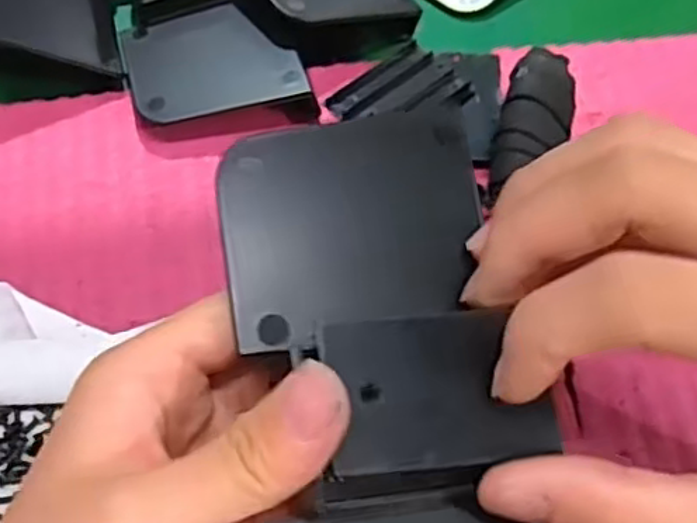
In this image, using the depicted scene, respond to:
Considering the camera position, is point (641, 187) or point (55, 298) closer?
point (641, 187)

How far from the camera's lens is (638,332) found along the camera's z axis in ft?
0.555

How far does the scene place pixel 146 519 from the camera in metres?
0.167

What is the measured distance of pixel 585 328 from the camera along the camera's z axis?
172 mm

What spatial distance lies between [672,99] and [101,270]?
247mm

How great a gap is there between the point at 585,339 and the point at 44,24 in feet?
0.879

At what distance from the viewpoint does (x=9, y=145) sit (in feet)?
1.094

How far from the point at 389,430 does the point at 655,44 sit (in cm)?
26.3

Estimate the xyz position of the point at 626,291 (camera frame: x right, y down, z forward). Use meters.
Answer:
(0.053, 0.006, 0.169)

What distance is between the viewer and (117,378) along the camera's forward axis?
19.3 centimetres

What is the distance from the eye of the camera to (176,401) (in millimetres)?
197

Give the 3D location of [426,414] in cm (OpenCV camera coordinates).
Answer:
(1.7, 3.5, 19.1)

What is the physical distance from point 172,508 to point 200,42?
0.232m

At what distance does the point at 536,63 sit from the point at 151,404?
0.218m

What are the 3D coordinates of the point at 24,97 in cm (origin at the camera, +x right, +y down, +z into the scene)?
(-14.2, -7.2, 34.6)

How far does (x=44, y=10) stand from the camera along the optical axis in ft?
1.122

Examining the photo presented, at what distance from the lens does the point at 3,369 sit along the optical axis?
0.904 feet

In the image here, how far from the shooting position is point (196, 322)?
0.670ft

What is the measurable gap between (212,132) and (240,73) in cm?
2.7
